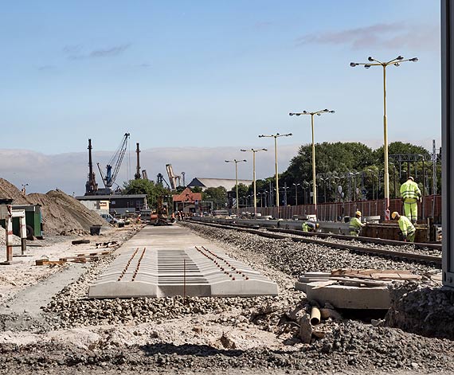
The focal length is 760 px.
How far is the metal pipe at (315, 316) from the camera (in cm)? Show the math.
Endpoints: (314, 305), (314, 325)
Actual size ≈ 25.6 cm
Apparent size = 325 - 305 = 20 px
Depth = focal length · actual size / apparent size = 760 · 25.6 / 20 = 972.8 cm
